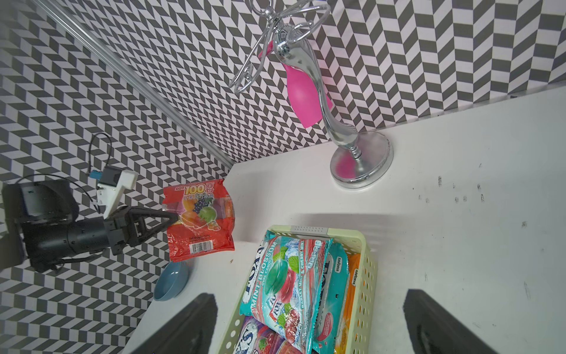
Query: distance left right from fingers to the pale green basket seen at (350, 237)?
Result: Right 7.5 cm
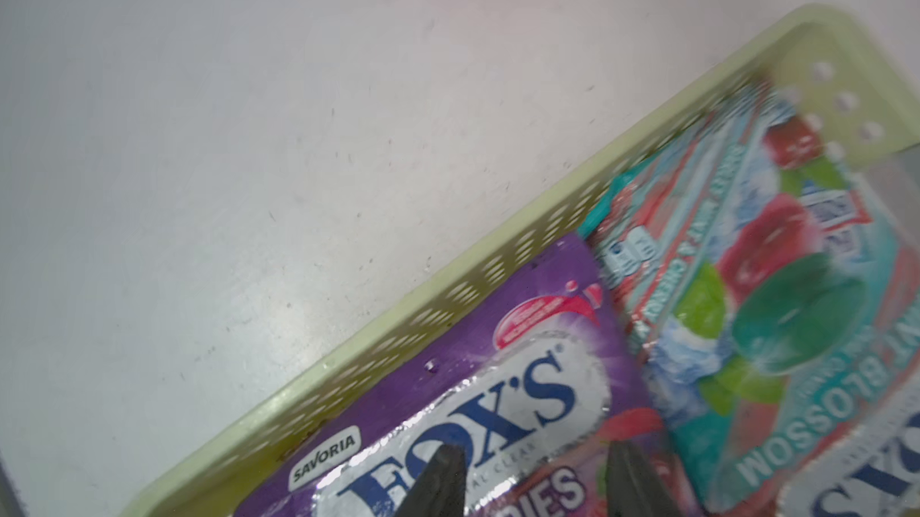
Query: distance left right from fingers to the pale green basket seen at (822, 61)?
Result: Right 11.0 cm
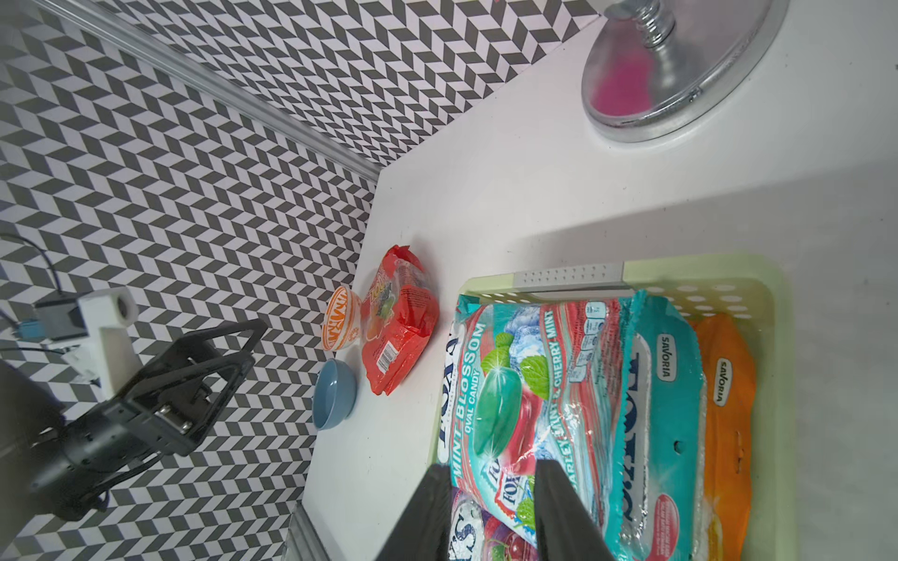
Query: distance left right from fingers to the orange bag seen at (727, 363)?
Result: Right 12.6 cm
